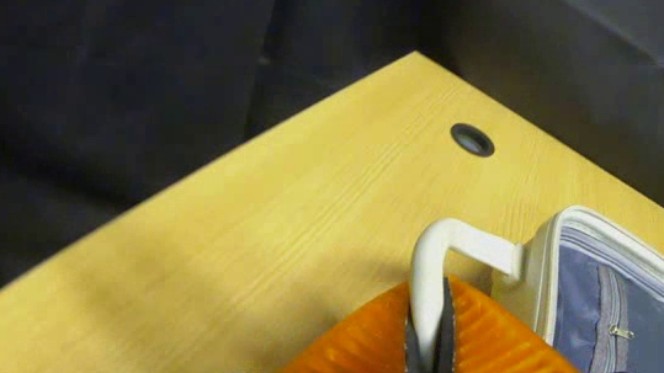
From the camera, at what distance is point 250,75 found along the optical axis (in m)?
0.571

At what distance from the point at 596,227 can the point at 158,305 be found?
0.239 m

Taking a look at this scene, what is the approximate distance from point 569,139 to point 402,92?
0.236m

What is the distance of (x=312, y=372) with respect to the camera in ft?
0.306

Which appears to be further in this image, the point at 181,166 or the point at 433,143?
the point at 181,166

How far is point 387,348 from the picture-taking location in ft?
0.335

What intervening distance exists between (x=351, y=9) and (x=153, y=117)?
34.3 cm

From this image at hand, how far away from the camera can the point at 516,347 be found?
9.3 centimetres

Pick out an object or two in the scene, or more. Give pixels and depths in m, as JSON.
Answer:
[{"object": "open case", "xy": [638, 318], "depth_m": 0.175}, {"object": "table", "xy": [170, 262], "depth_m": 0.188}]

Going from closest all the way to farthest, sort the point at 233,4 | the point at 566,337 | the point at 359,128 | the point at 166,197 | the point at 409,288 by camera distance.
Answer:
1. the point at 409,288
2. the point at 566,337
3. the point at 166,197
4. the point at 359,128
5. the point at 233,4

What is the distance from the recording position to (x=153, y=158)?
58.8 centimetres

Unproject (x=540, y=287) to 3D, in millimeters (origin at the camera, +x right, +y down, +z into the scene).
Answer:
(88, 56, 153)

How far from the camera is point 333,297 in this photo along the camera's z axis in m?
0.204

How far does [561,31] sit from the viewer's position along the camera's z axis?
35.2 cm

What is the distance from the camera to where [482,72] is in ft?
1.450

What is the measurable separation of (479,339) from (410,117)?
0.929ft

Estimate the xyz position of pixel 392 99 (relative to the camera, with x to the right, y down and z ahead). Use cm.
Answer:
(5.8, -9.6, 36.8)

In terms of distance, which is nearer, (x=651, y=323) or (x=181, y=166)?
(x=651, y=323)
